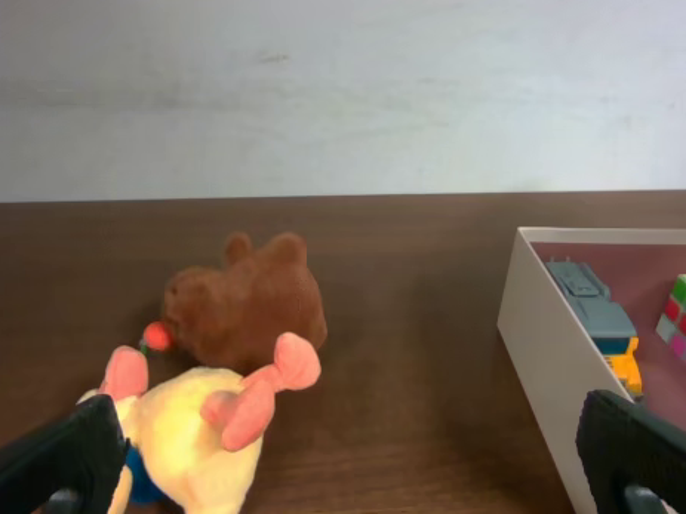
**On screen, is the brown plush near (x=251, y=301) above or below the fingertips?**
above

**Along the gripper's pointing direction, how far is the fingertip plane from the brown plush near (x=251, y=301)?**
20.4 cm

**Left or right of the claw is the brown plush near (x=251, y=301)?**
left

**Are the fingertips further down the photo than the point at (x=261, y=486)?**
no

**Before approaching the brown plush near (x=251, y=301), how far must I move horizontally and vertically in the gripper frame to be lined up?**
left 7.0 cm; down 10.2 cm

